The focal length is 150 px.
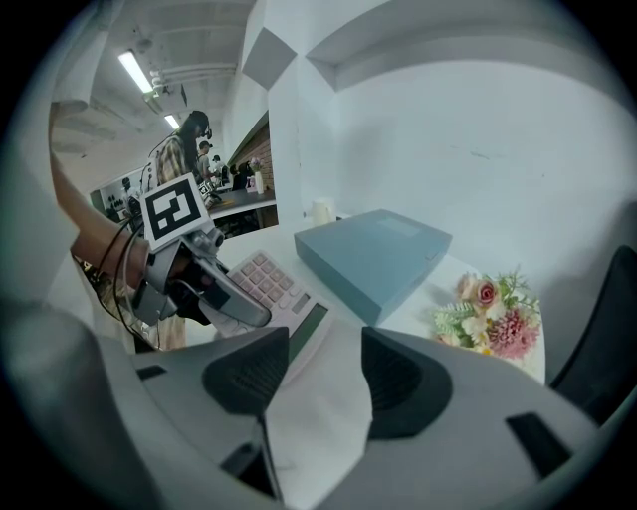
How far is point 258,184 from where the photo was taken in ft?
4.472

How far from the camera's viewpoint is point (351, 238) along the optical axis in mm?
305

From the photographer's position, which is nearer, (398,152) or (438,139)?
(438,139)

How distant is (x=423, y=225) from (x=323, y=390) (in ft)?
1.412

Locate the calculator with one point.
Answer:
(268, 283)

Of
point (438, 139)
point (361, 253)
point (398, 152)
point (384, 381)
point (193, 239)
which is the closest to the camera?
point (384, 381)

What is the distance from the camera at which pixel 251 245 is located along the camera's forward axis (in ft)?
1.402

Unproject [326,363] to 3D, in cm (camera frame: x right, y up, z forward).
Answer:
(0.4, -13.9, 16.2)

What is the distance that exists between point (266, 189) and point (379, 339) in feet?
6.173

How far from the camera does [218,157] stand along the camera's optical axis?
12.316ft

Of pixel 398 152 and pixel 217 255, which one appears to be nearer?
pixel 217 255

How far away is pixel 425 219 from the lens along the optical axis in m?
0.430

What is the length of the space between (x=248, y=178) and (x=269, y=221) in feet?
2.184

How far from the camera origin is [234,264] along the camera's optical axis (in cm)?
34.5

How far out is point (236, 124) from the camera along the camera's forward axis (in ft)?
5.475

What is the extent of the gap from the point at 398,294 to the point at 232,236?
2722mm

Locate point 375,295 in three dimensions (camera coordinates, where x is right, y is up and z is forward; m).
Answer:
(0.066, -0.055, 0.181)

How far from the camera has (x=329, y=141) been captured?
0.606 meters
